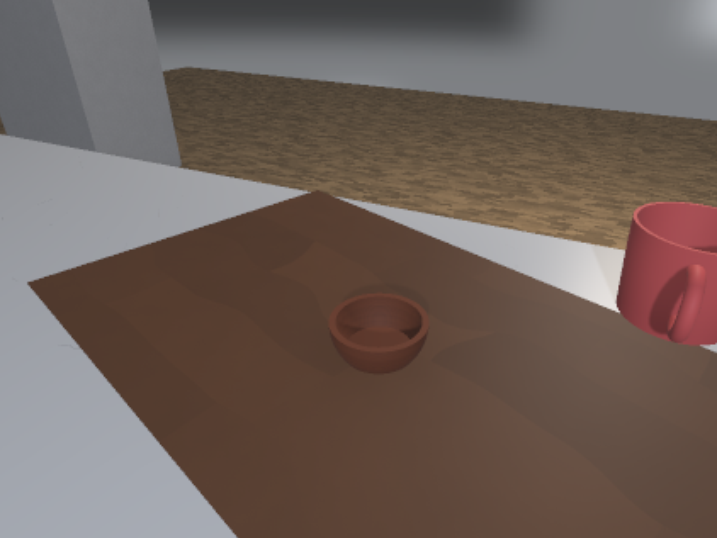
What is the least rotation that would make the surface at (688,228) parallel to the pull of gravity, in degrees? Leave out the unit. 3
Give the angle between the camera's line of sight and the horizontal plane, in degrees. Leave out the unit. 30
